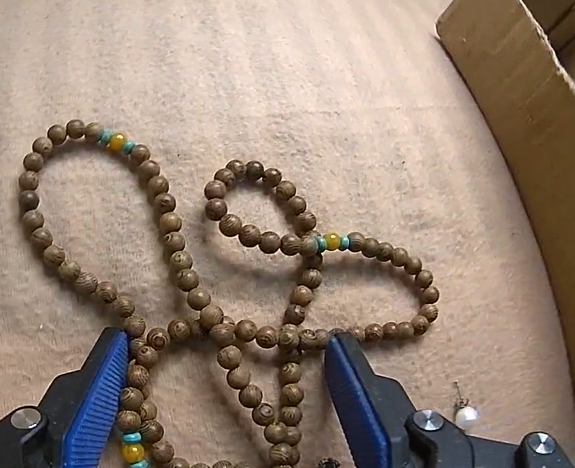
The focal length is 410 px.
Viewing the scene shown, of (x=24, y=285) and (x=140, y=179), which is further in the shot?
(x=140, y=179)

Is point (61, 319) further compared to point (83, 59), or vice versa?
point (83, 59)

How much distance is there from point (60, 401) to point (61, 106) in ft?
0.33

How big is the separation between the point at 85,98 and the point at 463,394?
178mm

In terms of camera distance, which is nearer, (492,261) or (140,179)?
(140,179)

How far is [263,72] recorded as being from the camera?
158 mm

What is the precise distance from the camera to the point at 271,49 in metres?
0.16

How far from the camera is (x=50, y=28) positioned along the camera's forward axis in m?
0.13

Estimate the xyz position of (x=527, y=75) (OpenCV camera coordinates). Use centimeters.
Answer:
(11.4, -7.1, 15.8)

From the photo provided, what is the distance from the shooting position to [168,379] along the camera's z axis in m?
0.11

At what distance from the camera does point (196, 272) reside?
122mm

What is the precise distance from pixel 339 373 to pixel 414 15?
212 mm

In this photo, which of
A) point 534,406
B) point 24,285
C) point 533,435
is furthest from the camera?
point 534,406

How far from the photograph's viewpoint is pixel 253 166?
13.6 cm

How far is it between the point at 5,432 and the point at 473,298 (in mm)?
162

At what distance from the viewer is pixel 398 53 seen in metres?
0.19

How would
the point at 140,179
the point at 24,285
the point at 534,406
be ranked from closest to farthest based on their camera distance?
the point at 24,285
the point at 140,179
the point at 534,406

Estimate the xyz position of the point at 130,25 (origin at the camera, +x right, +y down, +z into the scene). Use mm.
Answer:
(-62, -87, 146)

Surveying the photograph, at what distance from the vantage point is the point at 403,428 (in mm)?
78

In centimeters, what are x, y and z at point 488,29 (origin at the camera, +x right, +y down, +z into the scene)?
(10.6, -10.1, 17.3)

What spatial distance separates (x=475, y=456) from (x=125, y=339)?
3.65 inches

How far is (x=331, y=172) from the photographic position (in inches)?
5.96

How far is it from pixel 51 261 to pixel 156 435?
59 millimetres
